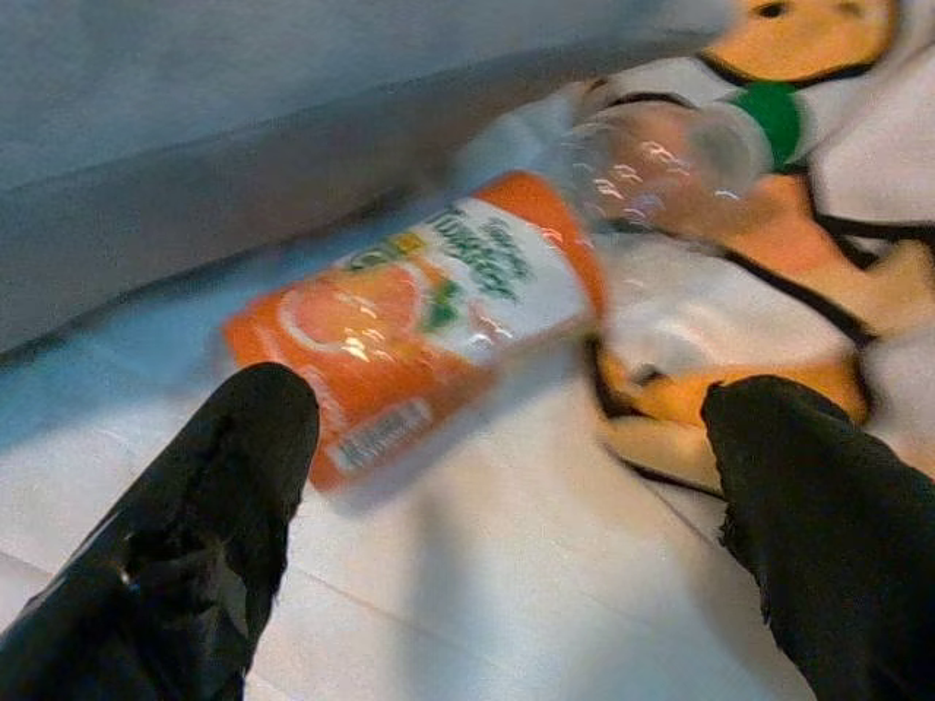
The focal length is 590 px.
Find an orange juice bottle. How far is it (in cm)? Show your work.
Location: (403, 329)
Endpoints: (379, 244), (473, 397)
Size in pixels = sqrt((473 - 379)^2 + (397 - 244)^2) = 180 px
True size: about 4.6 cm
Depth = focal length * true size / size in pixels = 590 * 4.6 / 180 = 15.1 cm
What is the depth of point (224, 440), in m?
0.072
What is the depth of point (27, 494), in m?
0.178
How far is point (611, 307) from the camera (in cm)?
16.1
